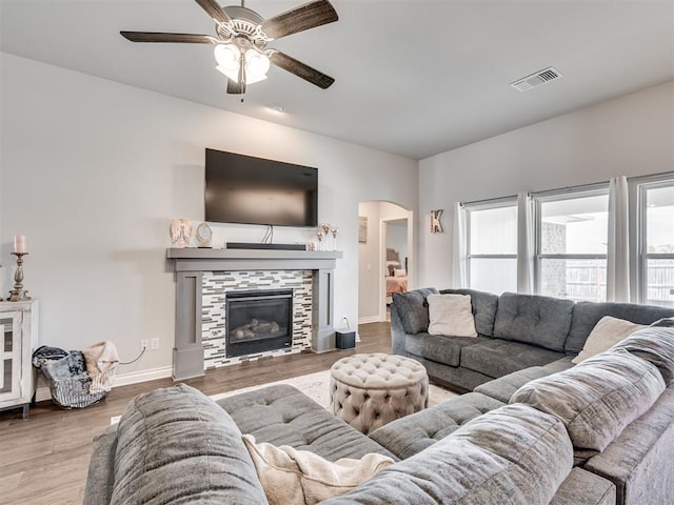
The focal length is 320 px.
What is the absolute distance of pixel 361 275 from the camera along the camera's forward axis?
6.48m

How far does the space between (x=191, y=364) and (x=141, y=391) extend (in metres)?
0.50

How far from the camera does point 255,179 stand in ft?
12.9

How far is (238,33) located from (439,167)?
14.1 feet

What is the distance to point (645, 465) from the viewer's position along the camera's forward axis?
94 cm

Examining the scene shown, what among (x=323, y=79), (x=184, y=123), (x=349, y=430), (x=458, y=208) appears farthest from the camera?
(x=458, y=208)

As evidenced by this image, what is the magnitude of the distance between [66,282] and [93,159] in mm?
1191

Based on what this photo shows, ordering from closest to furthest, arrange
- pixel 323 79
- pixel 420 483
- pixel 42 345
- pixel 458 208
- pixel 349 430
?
pixel 420 483
pixel 349 430
pixel 323 79
pixel 42 345
pixel 458 208

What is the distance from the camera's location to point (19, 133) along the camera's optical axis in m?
2.83

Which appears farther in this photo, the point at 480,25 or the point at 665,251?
the point at 665,251

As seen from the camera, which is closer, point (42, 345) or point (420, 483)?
point (420, 483)

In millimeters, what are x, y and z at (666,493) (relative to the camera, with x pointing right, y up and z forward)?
(1168, -858, 1149)

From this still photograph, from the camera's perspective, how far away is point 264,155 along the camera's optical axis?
13.6 ft

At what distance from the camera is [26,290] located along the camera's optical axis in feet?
9.14

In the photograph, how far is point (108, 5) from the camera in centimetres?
224

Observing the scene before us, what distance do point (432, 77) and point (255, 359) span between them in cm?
370

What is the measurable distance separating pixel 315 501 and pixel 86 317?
10.8ft

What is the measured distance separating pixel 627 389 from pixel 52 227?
4.06m

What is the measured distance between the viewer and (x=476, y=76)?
10.1 feet

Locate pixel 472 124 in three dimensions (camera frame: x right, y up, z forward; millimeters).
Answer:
(1763, 1667, 4219)

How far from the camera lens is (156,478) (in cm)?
62

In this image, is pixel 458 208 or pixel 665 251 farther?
pixel 458 208

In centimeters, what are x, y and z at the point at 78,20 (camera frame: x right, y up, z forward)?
(-191, 171, 239)
